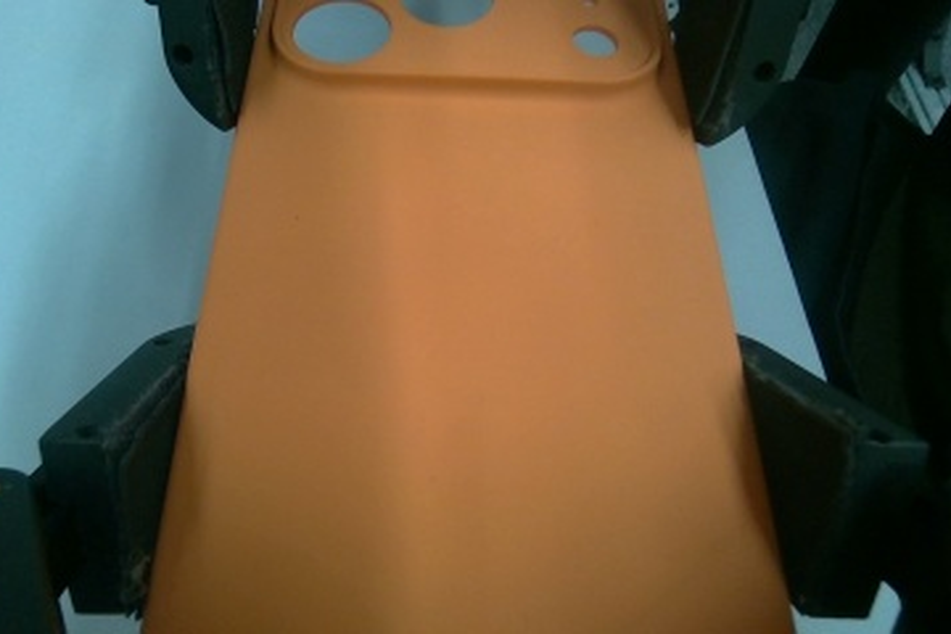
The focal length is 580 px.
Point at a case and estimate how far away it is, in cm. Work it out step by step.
Pixel: (468, 344)
Edge pixels: (202, 316), (730, 316)
Size in pixels = 730 - 202 = 528 px
True size: about 6.8 cm
Depth = focal length * true size / size in pixels = 580 * 6.8 / 528 = 7.5 cm
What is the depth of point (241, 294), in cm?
7.4
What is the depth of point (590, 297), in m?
0.074
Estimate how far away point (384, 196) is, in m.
0.080
